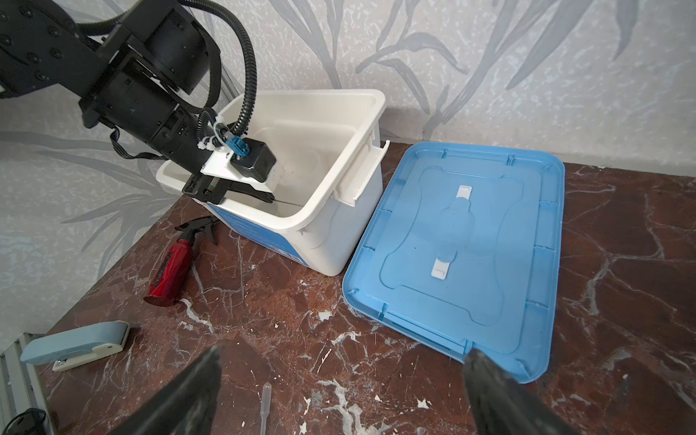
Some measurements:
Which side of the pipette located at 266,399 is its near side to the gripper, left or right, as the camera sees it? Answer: Right.
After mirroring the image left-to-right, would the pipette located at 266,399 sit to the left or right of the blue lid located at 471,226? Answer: Right.
